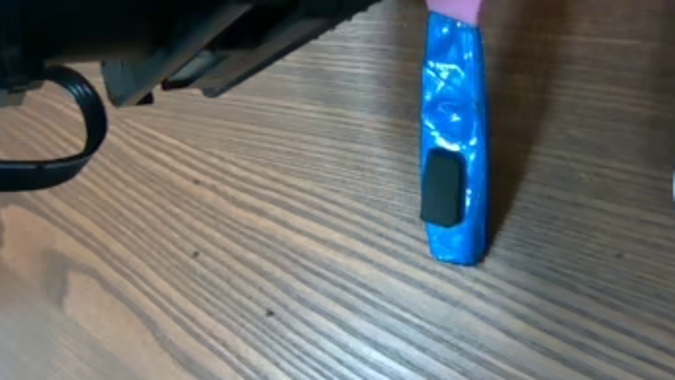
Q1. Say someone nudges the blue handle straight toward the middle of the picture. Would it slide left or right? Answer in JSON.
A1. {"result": "left"}

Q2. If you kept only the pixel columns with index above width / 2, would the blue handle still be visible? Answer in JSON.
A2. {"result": "yes"}

